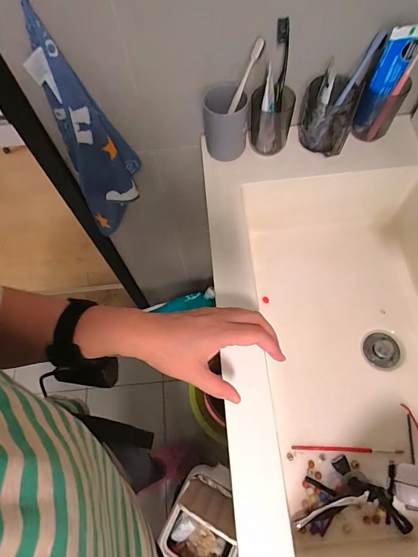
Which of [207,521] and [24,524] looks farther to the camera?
[207,521]

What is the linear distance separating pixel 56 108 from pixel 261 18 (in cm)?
46.5

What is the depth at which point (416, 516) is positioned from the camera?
19.43 inches

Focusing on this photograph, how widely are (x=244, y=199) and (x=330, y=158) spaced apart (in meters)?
0.170

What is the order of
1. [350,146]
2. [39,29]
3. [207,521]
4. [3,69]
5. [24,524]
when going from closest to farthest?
[24,524], [39,29], [3,69], [350,146], [207,521]

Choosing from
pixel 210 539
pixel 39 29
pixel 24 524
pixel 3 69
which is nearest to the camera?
pixel 24 524

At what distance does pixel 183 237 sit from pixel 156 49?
47.3 centimetres

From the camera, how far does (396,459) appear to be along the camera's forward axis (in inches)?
20.74

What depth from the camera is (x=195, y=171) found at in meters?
0.787

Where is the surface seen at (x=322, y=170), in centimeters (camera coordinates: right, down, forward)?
(20.3, -19.3, 61.4)

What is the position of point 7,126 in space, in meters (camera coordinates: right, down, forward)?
(-1.178, -0.888, 2.016)

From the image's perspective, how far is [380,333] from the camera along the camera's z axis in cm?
61.8

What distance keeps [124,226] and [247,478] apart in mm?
737

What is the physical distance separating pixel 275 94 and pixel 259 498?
1.946ft

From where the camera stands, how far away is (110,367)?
1.312 feet

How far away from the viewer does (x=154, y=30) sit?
0.643 meters

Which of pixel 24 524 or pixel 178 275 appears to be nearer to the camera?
pixel 24 524

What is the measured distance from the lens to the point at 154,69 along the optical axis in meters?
0.748

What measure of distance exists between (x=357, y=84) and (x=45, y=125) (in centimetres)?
54.0

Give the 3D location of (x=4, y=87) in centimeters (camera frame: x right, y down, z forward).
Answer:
(-31.8, -29.8, 53.6)

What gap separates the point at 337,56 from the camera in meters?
0.555

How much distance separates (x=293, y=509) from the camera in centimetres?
50.2

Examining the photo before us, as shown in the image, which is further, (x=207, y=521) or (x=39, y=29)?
(x=207, y=521)
